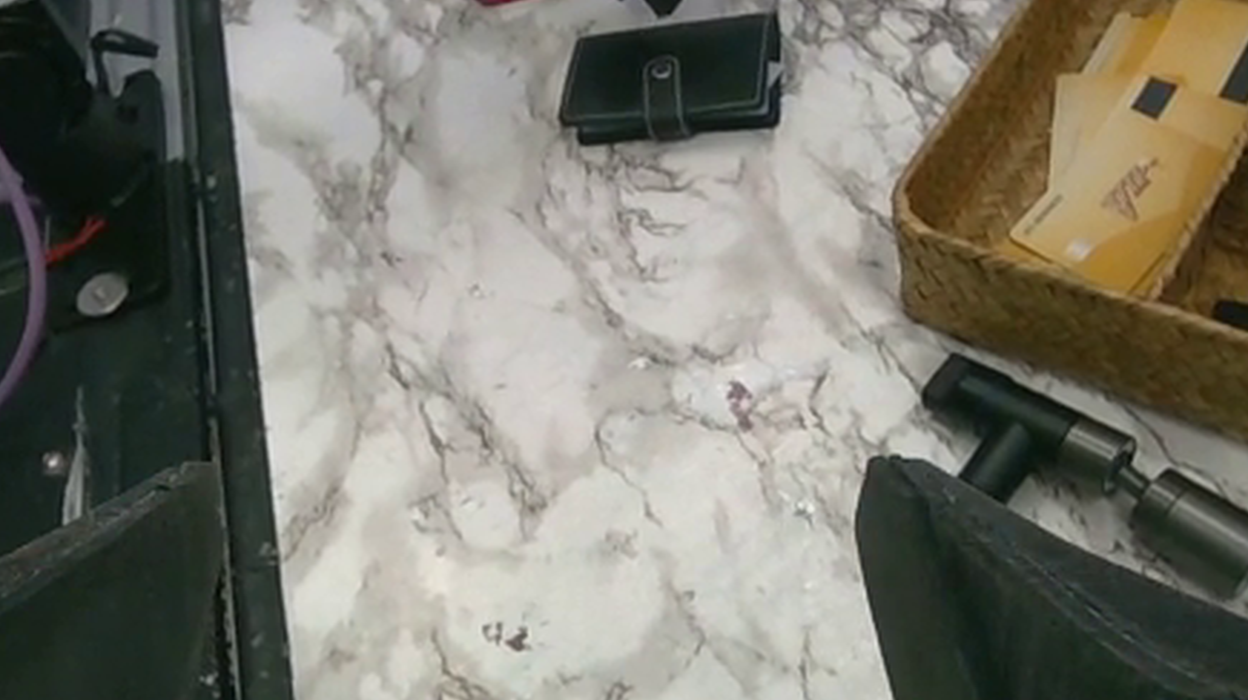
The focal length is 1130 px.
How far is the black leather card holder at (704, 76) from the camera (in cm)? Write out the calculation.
True size ≈ 11.1 cm
Edges: (563, 94), (782, 69)
Size in pixels = √((782 − 563)² + (94 − 69)²) = 220 px
Distance = focal length × true size / size in pixels = 1130 × 11.1 / 220 = 57.0 cm
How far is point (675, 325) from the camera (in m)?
0.504
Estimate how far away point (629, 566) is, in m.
0.442
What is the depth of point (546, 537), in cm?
45.9
